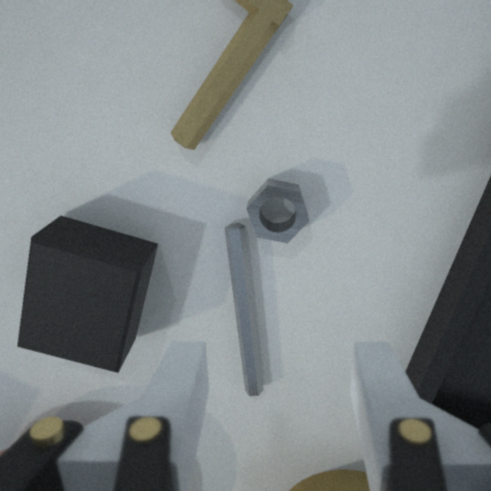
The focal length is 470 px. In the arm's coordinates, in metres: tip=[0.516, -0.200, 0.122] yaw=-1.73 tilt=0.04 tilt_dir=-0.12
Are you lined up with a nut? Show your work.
Nut: at (277, 228)
Going straight down, the gripper lands at: (279, 232)
Error right in the picture ≈ 0.000 m
Error up in the picture ≈ 0.003 m
Picture right, in the arm's axes = (cos(yaw), sin(yaw)) = (cos(-1.73), sin(-1.73)) = (-0.159, -0.987)
Picture up, in the arm's axes = (-sin(yaw), cos(yaw)) = (0.987, -0.159)
Move = error right · picture right + error up · picture up = 0.000 · (-0.159, -0.987) + 0.003 · (0.987, -0.159) = (0.003, 0.000) m
Target = tip + move = (0.516, -0.200) + (0.003, 0.000) = (0.519, -0.200) m
Distance to move = √(0.003² + 0.000²) = 0.003 m
Lined up (within 0.02 m)? 0.003 < 0.02, so yes
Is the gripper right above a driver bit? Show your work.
Driver bit: at (244, 307)
Going straight down, the gripper lands at: (279, 232)
Error right in the picture ≈ -0.014 m
Error up in the picture ≈ -0.029 m
Picture right, in the arm's axes = (cos(yaw), sin(yaw)) = (cos(-1.73), sin(-1.73)) = (-0.159, -0.987)
Picture up, in the arm's axes = (-sin(yaw), cos(yaw)) = (0.987, -0.159)
Move = error right · picture right + error up · picture up = -0.014 · (-0.159, -0.987) + (-0.029) · (0.987, -0.159) = (-0.026, 0.018) m
Target = tip + move = (0.516, -0.200) + (-0.026, 0.018) = (0.490, -0.182) m
Distance to move = √((-0.026)² + 0.018²) = 0.032 m
Lined up (within 0.02 m)? 0.032 ≥ 0.02, so no
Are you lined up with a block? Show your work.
Block: at (85, 293)
Going straight down, the gripper lands at: (279, 232)
Error right in the picture ≈ -0.066 m
Error up in the picture ≈ -0.014 m
Picture right, in the arm's axes = (cos(yaw), sin(yaw)) = (cos(-1.73), sin(-1.73)) = (-0.159, -0.987)
Picture up, in the arm's axes = (-sin(yaw), cos(yaw)) = (0.987, -0.159)
Move = error right · picture right + error up · picture up = -0.066 · (-0.159, -0.987) + (-0.014) · (0.987, -0.159) = (-0.003, 0.067) m
Target = tip + move = (0.516, -0.200) + (-0.003, 0.067) = (0.513, -0.133) m
Distance to move = √((-0.003)² + 0.067²) = 0.067 m
Lined up (within 0.02 m)? 0.067 ≥ 0.02, so no
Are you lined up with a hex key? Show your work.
Hex key: at (230, 69)
Going straight down, the gripper lands at: (279, 232)
Error right in the picture ≈ -0.015 m
Error up in the picture ≈ 0.057 m
Picture right, in the arm's axes = (cos(yaw), sin(yaw)) = (cos(-1.73), sin(-1.73)) = (-0.159, -0.987)
Picture up, in the arm's axes = (-sin(yaw), cos(yaw)) = (0.987, -0.159)
Move = error right · picture right + error up · picture up = -0.015 · (-0.159, -0.987) + 0.057 · (0.987, -0.159) = (0.059, 0.006) m
Target = tip + move = (0.516, -0.200) + (0.059, 0.006) = (0.575, -0.194) m
Distance to move = √(0.059² + 0.006²) = 0.059 m
Lined up (within 0.02 m)? 0.059 ≥ 0.02, so no
